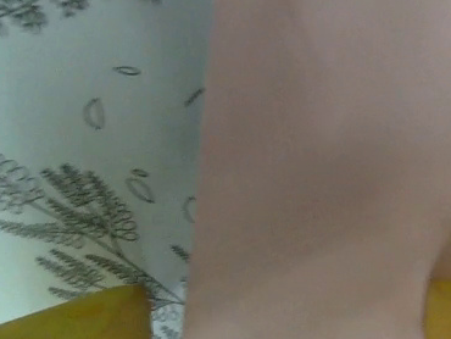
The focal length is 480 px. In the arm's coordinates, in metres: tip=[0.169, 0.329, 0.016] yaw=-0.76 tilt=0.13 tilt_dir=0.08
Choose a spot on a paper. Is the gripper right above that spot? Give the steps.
Paper: pixel (376, 17)
Spot straight below the gripper: (284, 289)
Offset right in the image ≈ 0.016 m
Offset up in the image ≈ 0.055 m
Image right, in the arm's axes = (cos(yaw), sin(yaw)) = (cos(-0.76), sin(-0.76)) = (0.725, -0.689)
Image up, in the arm's axes = (-sin(yaw), cos(yaw)) = (0.689, 0.725)
Move = offset right × image right + offset up × image up = 0.016 × (0.725, -0.689) + 0.055 × (0.689, 0.725) = (0.049, 0.029) m
Target = tip + move = (0.169, 0.329) + (0.049, 0.029) = (0.218, 0.358) m
Distance to move = √(0.049² + 0.029²) = 0.057 m
Lined up (within 0.02 m)? 0.057 ≥ 0.02, so no
